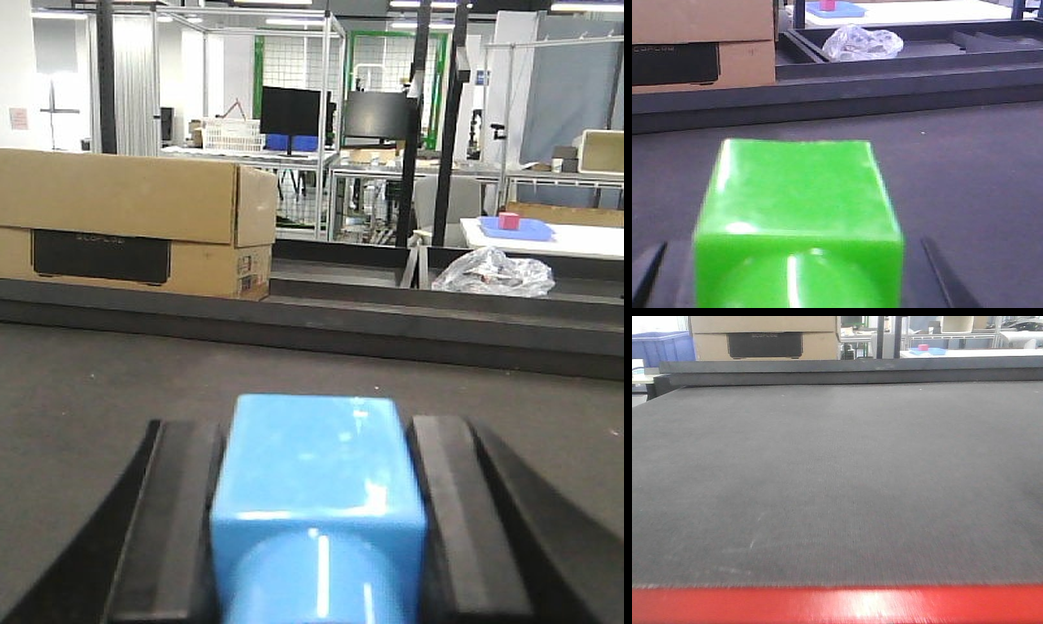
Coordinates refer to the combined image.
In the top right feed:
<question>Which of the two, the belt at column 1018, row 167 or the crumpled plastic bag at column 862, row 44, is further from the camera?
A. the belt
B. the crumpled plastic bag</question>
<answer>B</answer>
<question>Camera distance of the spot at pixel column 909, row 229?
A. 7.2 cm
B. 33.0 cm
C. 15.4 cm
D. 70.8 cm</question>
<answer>D</answer>
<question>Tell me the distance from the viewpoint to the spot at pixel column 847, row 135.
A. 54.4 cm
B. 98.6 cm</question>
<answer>B</answer>
